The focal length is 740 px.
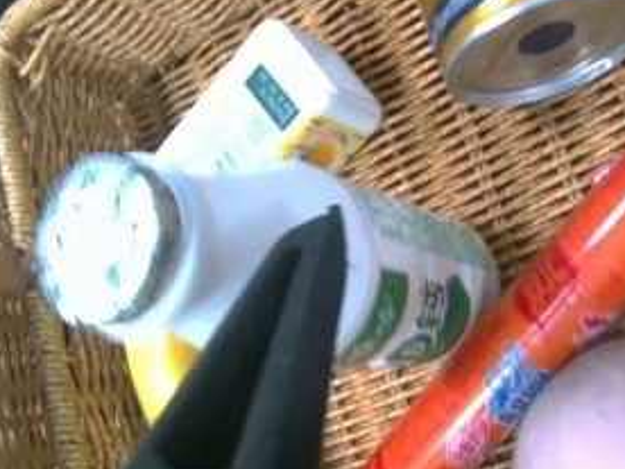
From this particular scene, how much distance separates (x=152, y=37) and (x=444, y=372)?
0.637 feet

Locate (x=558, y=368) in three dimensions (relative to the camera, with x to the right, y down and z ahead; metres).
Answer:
(0.069, 0.038, 0.197)

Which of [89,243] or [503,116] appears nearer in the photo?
[89,243]

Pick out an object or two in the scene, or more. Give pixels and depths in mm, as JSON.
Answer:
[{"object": "red sausage stick", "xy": [578, 304], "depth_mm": 190}]

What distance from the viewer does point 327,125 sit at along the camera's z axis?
0.251 meters

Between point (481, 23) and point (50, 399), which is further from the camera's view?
point (50, 399)

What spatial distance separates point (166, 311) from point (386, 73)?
16.9cm

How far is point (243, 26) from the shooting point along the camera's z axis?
1.069 feet

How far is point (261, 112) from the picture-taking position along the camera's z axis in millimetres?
256

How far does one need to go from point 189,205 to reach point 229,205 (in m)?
0.010

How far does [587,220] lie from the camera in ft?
0.630

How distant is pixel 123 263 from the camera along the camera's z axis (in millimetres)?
135

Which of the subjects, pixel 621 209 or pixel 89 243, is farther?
pixel 621 209

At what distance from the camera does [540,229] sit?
0.786ft

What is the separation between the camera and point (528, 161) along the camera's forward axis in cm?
24.4

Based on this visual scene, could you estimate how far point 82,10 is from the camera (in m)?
0.307

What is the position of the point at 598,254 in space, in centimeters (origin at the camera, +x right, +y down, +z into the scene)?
(7.7, 0.5, 18.8)

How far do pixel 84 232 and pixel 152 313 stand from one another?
0.019 m
